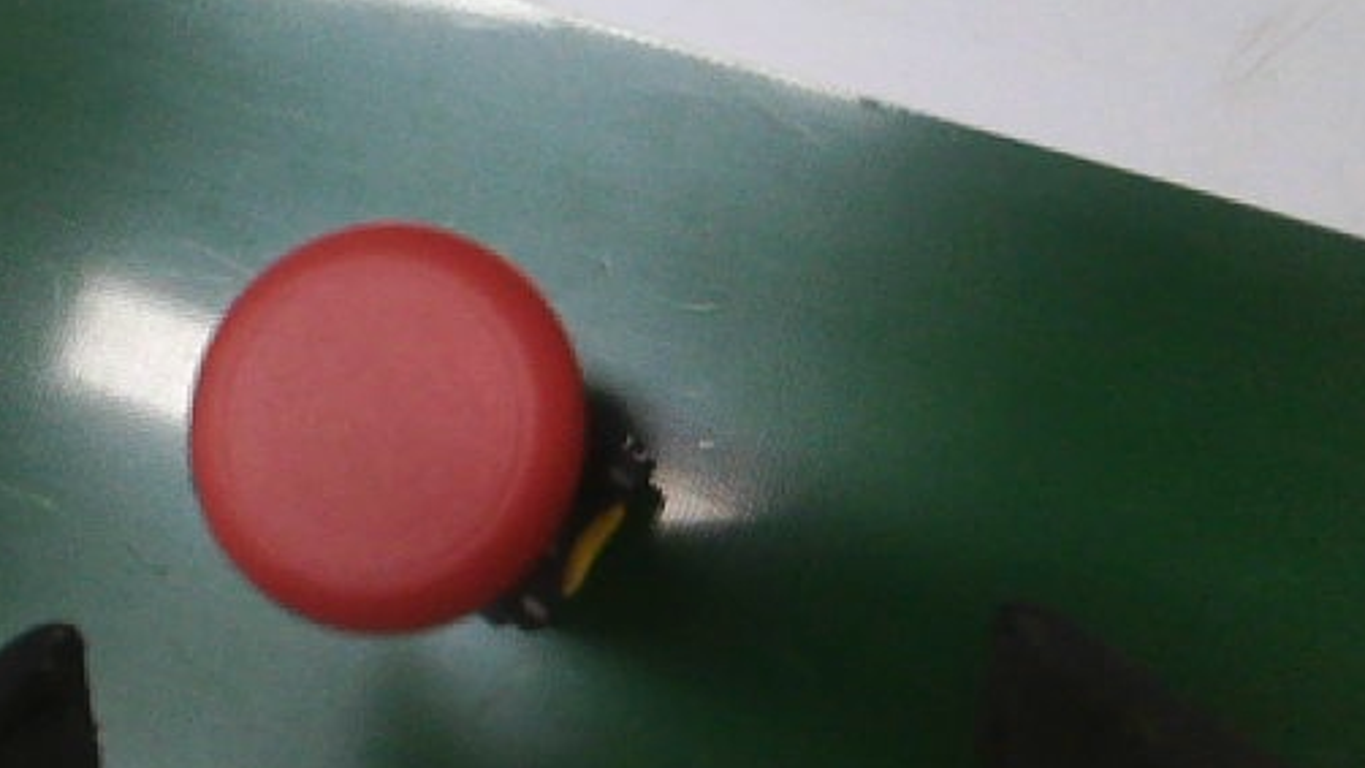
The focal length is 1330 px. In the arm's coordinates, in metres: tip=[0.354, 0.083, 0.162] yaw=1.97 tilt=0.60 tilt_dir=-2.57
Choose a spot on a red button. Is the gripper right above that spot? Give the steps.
Red button: at (386, 411)
Going straight down, the gripper lands at: (624, 698)
Error right in the image ≈ -0.012 m
Error up in the image ≈ 0.025 m
Image right, in the arm's axes = (cos(yaw), sin(yaw)) = (cos(1.97), sin(1.97)) = (-0.389, 0.921)
Image up, in the arm's axes = (-sin(yaw), cos(yaw)) = (-0.921, -0.389)
Move = error right × image right + error up × image up = -0.012 × (-0.389, 0.921) + 0.025 × (-0.921, -0.389) = (-0.018, -0.021) m
New position = tip + move = (0.354, 0.083) + (-0.018, -0.021) = (0.336, 0.062) m
Distance to move = √((-0.018)² + (-0.021)²) = 0.028 m
Lined up (within 0.02 m)? 0.028 ≥ 0.02, so no
